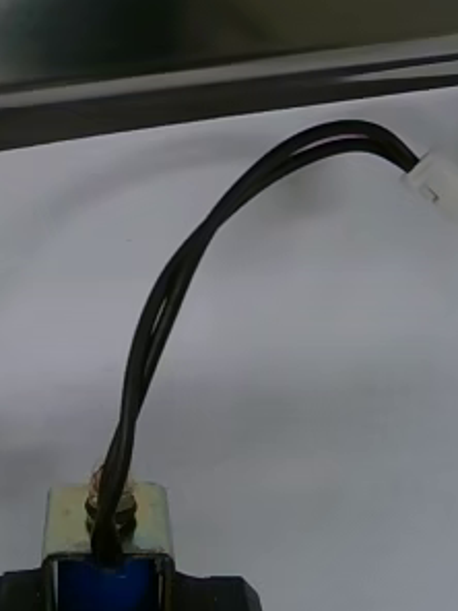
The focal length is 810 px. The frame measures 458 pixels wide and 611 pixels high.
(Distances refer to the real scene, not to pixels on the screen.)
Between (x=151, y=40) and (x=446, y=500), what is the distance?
0.318 feet

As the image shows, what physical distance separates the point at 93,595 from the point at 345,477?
0.049m

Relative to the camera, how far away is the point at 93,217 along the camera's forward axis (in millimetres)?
108

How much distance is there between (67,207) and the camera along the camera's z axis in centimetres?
10.7

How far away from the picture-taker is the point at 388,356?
12.7 cm

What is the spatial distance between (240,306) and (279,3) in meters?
0.055

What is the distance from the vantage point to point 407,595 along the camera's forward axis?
147mm

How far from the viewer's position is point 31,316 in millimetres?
113

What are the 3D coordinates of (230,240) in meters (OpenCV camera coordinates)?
(0.000, -0.009, 0.114)

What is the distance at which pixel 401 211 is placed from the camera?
117mm

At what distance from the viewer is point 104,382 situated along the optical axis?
11.9 centimetres

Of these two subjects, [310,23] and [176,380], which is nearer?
[310,23]

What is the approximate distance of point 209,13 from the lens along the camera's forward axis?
7.1 cm

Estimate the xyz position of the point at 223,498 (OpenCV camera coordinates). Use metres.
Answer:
(-0.001, 0.030, 0.132)

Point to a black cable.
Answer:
(161, 341)

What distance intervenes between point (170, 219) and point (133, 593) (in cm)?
4.8

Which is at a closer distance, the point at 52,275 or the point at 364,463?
the point at 52,275

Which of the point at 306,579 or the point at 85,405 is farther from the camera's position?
the point at 306,579
